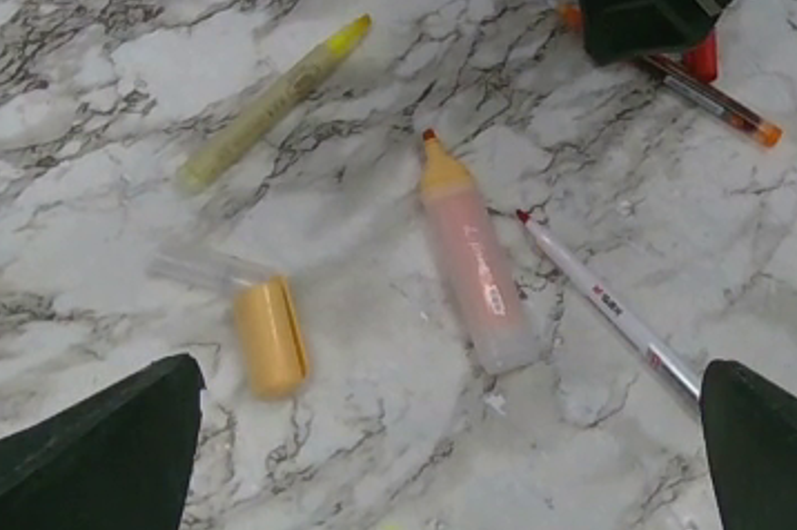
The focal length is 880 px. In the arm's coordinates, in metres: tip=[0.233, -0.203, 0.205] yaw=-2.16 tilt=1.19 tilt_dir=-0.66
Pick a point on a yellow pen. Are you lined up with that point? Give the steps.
Yellow pen: pixel (297, 81)
Where the gripper would land if it went straight down: (381, 474)
Offset right in the picture ≈ -0.040 m
Offset up in the picture ≈ 0.154 m
Picture right, in the arm's axes = (cos(yaw), sin(yaw)) = (cos(-2.16), sin(-2.16)) = (-0.556, -0.831)
Picture up, in the arm's axes = (-sin(yaw), cos(yaw)) = (0.831, -0.556)
Move = offset right × picture right + offset up × picture up = -0.040 × (-0.556, -0.831) + 0.154 × (0.831, -0.556) = (0.150, -0.052) m
Target = tip + move = (0.233, -0.203) + (0.150, -0.052) = (0.383, -0.255) m
Distance to move = √(0.150² + (-0.052)²) = 0.159 m
Lined up (within 0.02 m)? 0.159 ≥ 0.02, so no
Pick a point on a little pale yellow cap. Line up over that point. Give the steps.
Little pale yellow cap: pixel (268, 326)
Where the gripper would land if it went straight down: (381, 474)
Offset right in the picture ≈ -0.043 m
Offset up in the picture ≈ 0.050 m
Picture right, in the arm's axes = (cos(yaw), sin(yaw)) = (cos(-2.16), sin(-2.16)) = (-0.556, -0.831)
Picture up, in the arm's axes = (-sin(yaw), cos(yaw)) = (0.831, -0.556)
Move = offset right × picture right + offset up × picture up = -0.043 × (-0.556, -0.831) + 0.050 × (0.831, -0.556) = (0.065, 0.008) m
Target = tip + move = (0.233, -0.203) + (0.065, 0.008) = (0.298, -0.195) m
Distance to move = √(0.065² + 0.008²) = 0.065 m
Already lined up (within 0.02 m)? 0.065 ≥ 0.02, so no
